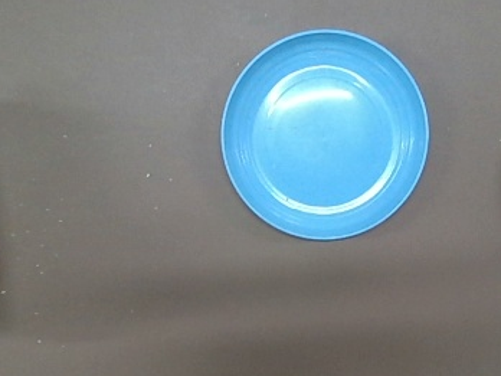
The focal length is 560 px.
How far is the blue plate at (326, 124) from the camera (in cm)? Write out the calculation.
Real span ≈ 19.8 cm
Edge pixels: (251, 208), (399, 60)
Span in the image = sqrt((399 - 251)^2 + (208 - 60)^2) = 209 px
Distance from the camera = focal length * real span / span in the image = 560 * 19.8 / 209 = 53.1 cm
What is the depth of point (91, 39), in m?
0.542
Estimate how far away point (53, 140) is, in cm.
55.8
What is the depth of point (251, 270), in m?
0.578
